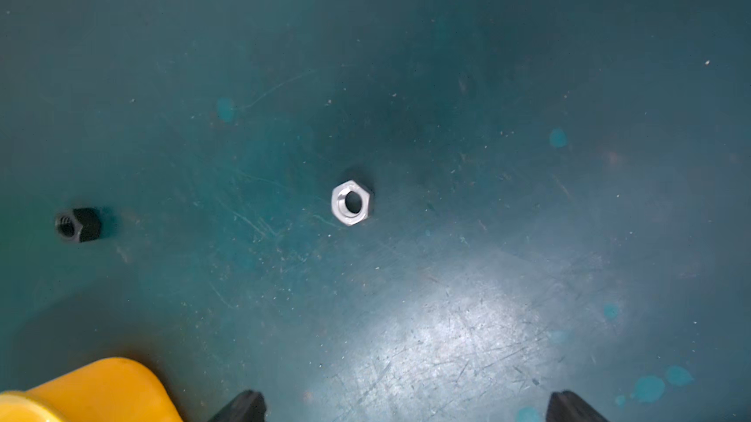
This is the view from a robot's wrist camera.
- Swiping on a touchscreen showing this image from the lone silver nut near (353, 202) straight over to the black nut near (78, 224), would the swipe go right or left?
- left
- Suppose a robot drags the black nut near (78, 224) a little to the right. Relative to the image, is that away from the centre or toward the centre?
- toward the centre
